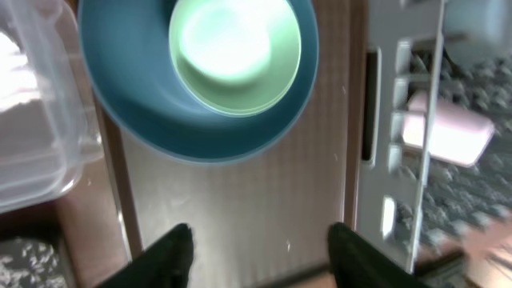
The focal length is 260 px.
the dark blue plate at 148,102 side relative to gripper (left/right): left
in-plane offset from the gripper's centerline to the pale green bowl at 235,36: left 0.9 inches; up 2.1 inches
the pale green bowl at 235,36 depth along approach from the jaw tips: 8.5 inches
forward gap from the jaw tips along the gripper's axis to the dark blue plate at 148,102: 6.6 inches
